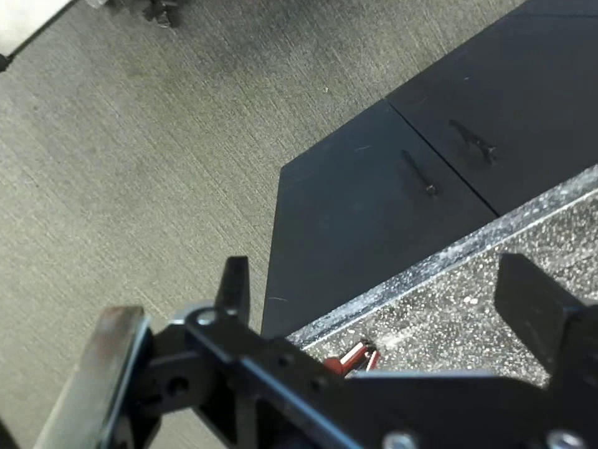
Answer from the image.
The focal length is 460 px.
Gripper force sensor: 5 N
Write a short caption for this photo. Gripper above a counter with dark cabinets
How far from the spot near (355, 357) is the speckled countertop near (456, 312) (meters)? 0.111 m
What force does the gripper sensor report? 5 N
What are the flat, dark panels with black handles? They are cabinet doors.
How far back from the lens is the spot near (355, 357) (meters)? 0.467 m
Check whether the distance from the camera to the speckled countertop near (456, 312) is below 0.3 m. no
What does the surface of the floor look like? It is a greyish-beige carpet with a fine, lined texture.
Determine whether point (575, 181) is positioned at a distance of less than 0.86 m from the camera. yes
